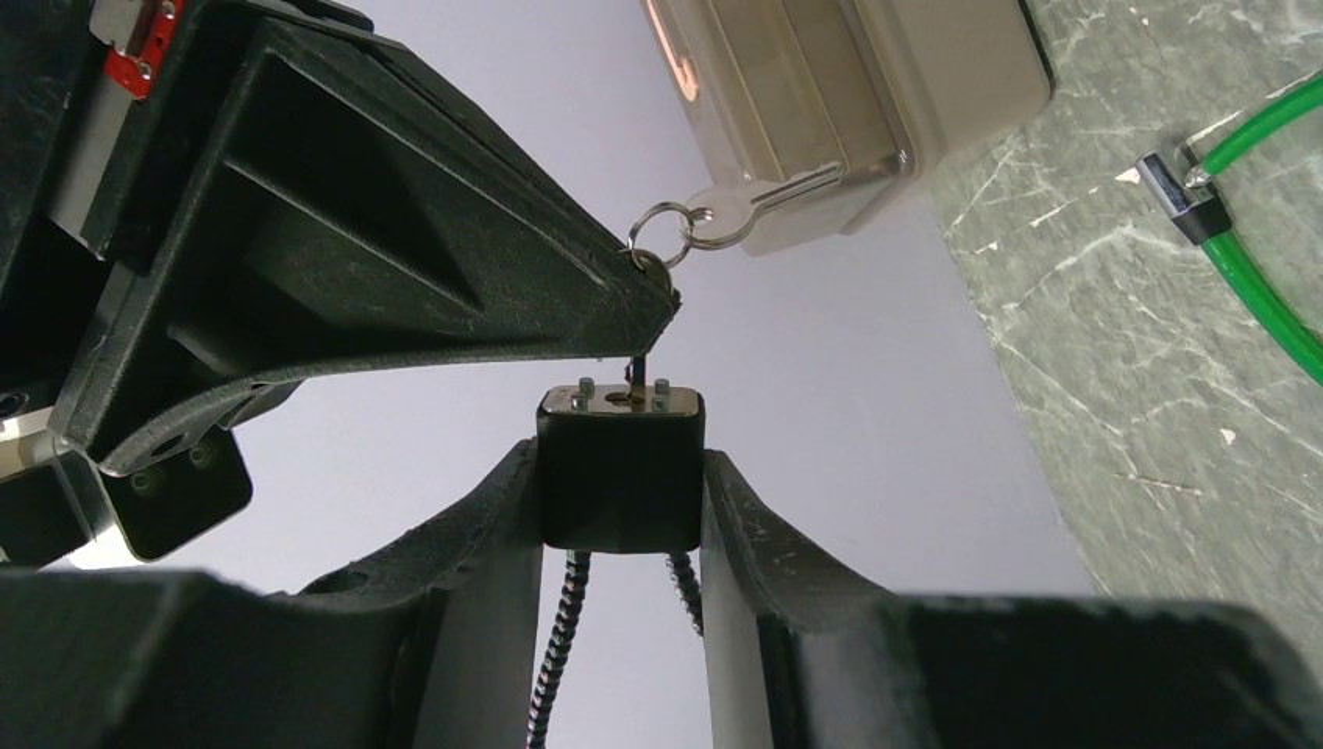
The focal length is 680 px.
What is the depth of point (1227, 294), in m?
0.386
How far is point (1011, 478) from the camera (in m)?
0.701
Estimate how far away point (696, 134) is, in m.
0.619
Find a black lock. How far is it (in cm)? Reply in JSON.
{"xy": [618, 440], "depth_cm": 13.2}
